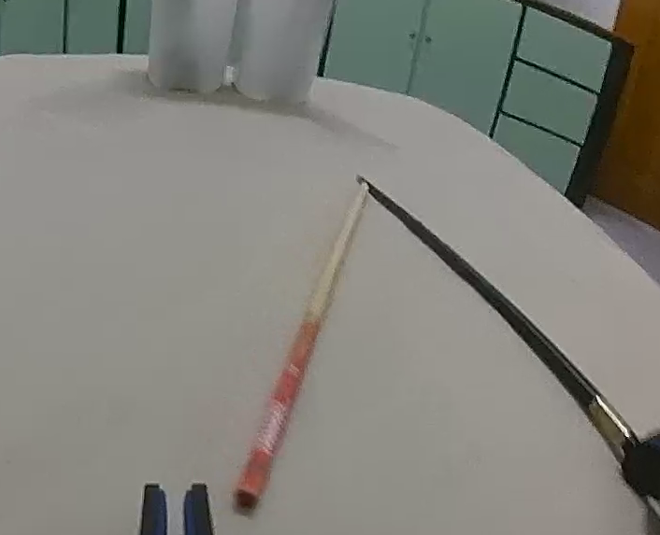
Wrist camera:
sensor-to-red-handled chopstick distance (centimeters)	20
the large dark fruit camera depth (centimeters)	No large dark fruit visible.
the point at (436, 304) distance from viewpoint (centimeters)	25
